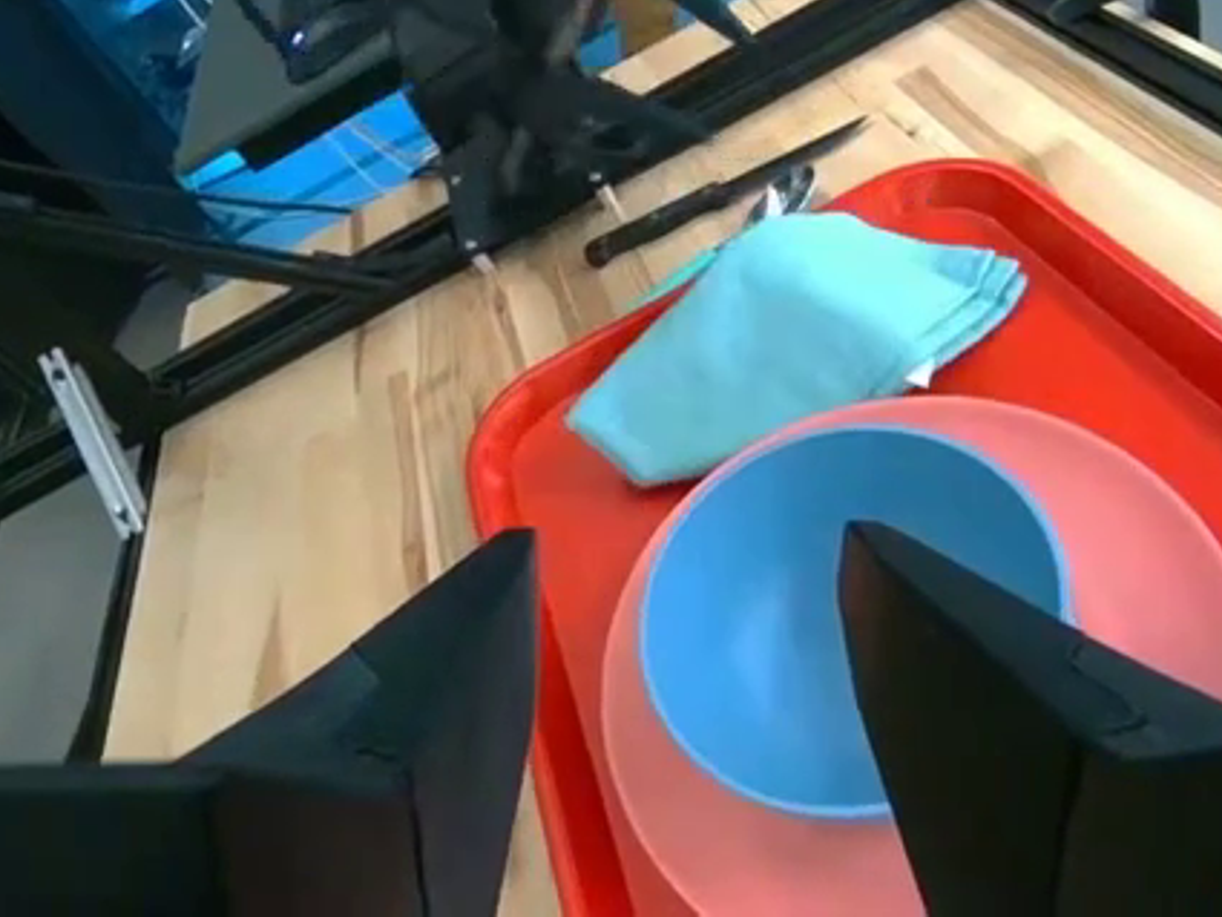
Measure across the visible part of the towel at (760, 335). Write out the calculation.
Physical size ~ 23.0 cm
Endpoints: (570, 414), (974, 248)
Size in pixels = sqrt((974 - 570)**2 + (414 - 248)**2) = 437 px
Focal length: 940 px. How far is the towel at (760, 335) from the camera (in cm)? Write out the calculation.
Distance = focal length * physical size / size in pixels = 940 * 23.0 / 437 = 49.5 cm
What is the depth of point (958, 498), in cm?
35.1
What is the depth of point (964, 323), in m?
0.468
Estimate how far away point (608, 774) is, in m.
0.398
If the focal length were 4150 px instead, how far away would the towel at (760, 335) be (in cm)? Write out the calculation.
Distance = focal length * physical size / size in pixels = 4150 * 23.0 / 437 = 218.4 cm
